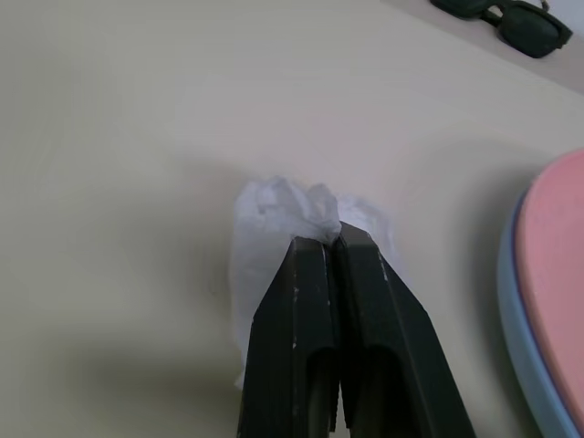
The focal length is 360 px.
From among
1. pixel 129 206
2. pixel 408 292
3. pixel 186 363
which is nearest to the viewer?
pixel 408 292

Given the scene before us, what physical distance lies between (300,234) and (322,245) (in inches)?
0.47

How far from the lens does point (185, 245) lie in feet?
0.394

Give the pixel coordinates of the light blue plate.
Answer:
(511, 301)

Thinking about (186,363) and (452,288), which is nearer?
(186,363)

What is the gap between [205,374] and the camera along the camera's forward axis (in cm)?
9.4

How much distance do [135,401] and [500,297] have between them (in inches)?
4.78

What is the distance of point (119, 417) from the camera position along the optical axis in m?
0.085

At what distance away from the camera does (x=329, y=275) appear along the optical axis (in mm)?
77

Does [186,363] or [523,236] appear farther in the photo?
[523,236]

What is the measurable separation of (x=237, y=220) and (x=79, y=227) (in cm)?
5.2

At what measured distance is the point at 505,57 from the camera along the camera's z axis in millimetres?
329

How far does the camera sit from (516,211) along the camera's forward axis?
5.72 inches

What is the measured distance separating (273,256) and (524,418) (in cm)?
9.3

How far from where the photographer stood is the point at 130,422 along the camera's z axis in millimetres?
85

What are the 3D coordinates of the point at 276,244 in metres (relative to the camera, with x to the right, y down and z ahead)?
(-0.003, 0.008, 0.101)

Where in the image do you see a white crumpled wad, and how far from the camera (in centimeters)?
[282,205], 10.6 centimeters

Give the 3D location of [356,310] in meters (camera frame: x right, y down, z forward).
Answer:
(0.012, 0.017, 0.062)

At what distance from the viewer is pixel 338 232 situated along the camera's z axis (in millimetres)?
85
